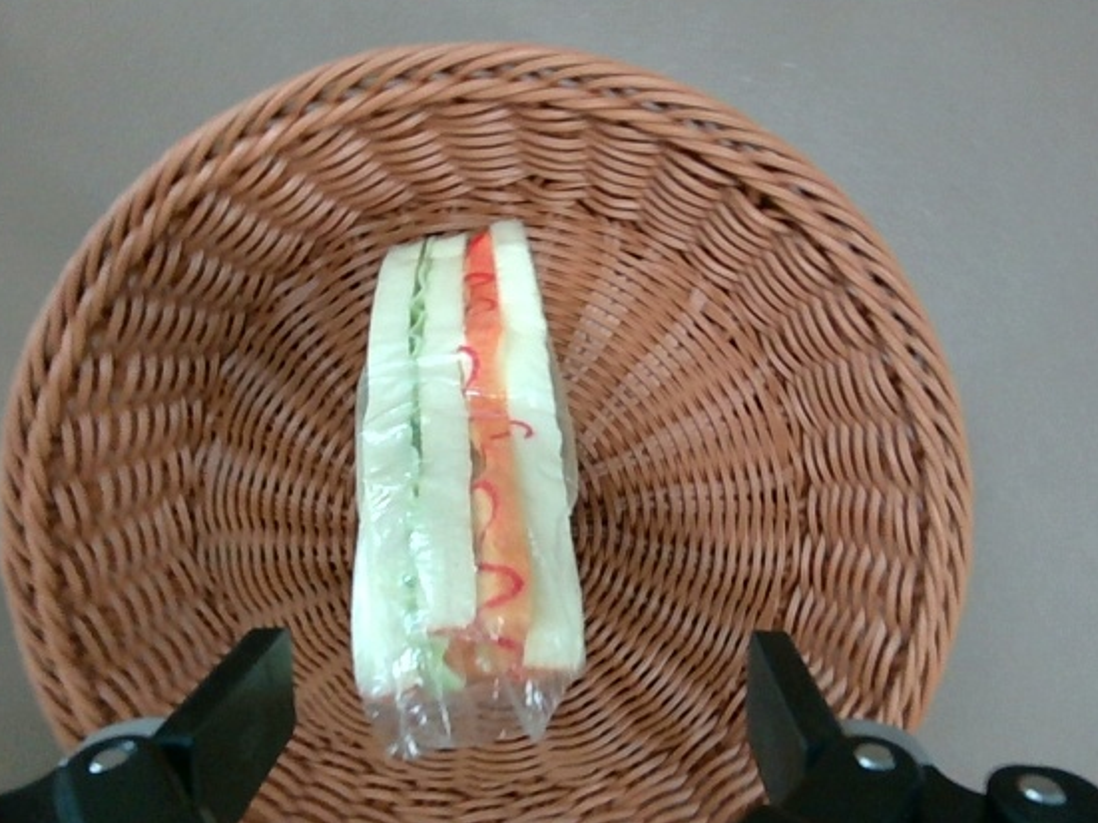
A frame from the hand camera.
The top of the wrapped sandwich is 12.3 cm above the table.
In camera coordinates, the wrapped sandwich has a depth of 16.9 cm.
